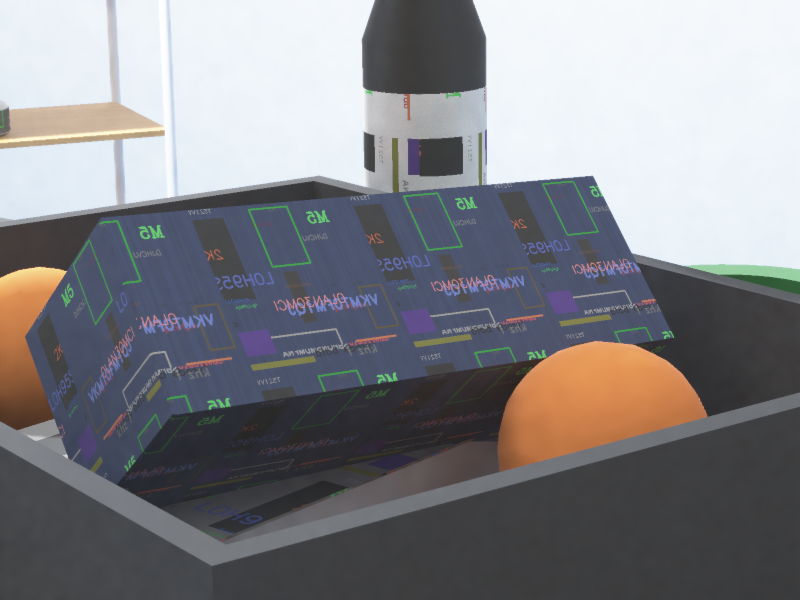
Operator: What's the camera's distance to the spot at (469, 9) (mm)? A rough figure will do.
Robot: The spot at (469, 9) sits 938 millimeters from the camera.
Operator: Out of the box near (324, 328) and the spot at (347, 93), which is closer in?
Robot: From the camera's viewpoint, the closer of the box near (324, 328) and the spot at (347, 93) is the box near (324, 328).
Operator: How far does the camera sit from the spot at (173, 263) (mm)? A rough figure will do.
Robot: Seen from the camera, the spot at (173, 263) lies at a depth of 611 millimeters.
Operator: Does the camera see the spot at (720, 23) from a shorter distance than the spot at (4, 481)? True or false?
Robot: false
